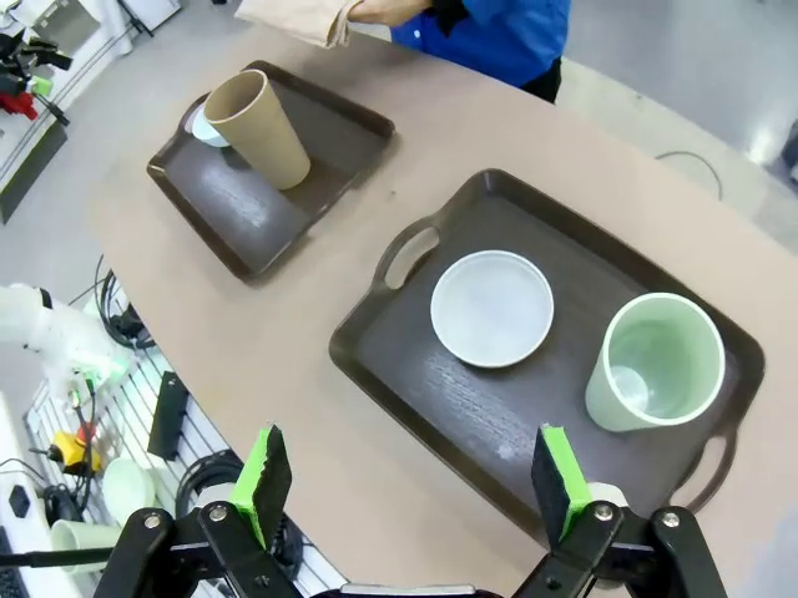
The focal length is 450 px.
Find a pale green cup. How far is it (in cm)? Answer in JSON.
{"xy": [652, 361], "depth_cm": 36.1}
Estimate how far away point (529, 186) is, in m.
0.477
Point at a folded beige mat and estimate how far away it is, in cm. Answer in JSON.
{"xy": [293, 19], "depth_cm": 51.2}
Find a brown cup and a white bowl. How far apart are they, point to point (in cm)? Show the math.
Brown cup: pixel (256, 127), depth: about 47.0 cm
White bowl: pixel (490, 309), depth: about 44.7 cm
Gap in the image plane: about 33.0 cm
Depth gap = 47.0 - 44.7 = 2.3 cm
Distance = sqrt(gap in the image plane^2 + depth gap^2) = sqrt(33.0^2 + 2.3^2) = 33.1 cm
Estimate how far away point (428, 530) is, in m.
0.408
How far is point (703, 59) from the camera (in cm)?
132.3
